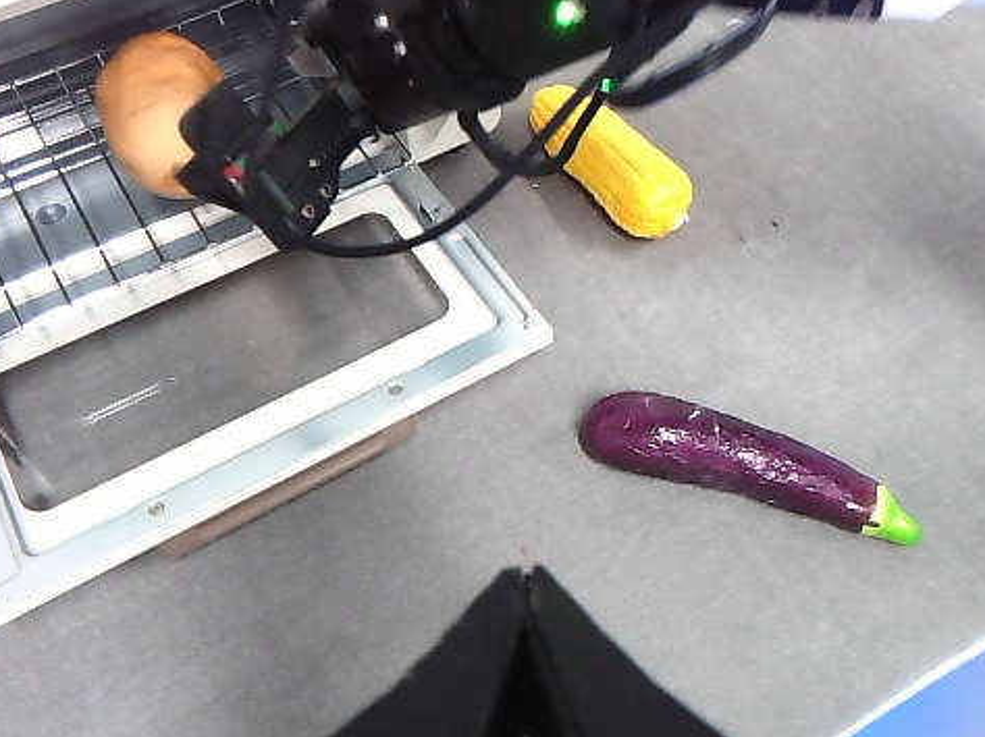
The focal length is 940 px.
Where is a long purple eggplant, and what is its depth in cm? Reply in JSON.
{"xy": [661, 437], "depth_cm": 46.5}
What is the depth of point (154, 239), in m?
0.51
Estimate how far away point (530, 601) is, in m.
0.12
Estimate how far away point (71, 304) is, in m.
0.49
